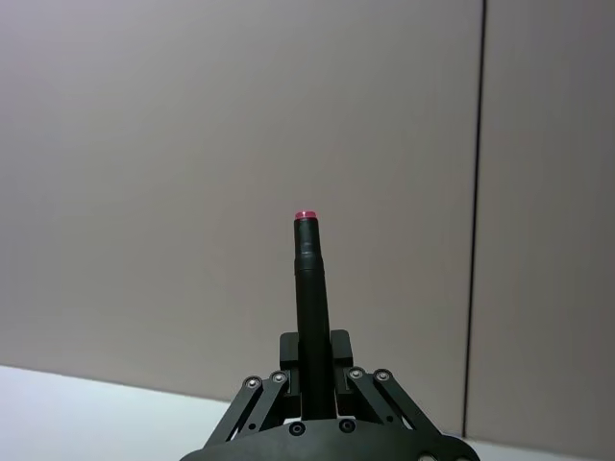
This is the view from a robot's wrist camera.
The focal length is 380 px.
lens-to-surface at column 197, row 151 distance: 0.449 m
lens-to-surface at column 473, row 212 distance: 0.396 m
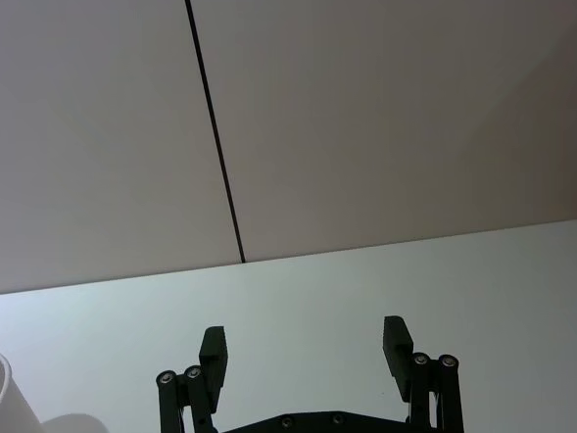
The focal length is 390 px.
lens-to-surface at column 132, row 363 distance: 0.373 m
lens-to-surface at column 60, row 43 distance: 0.327 m
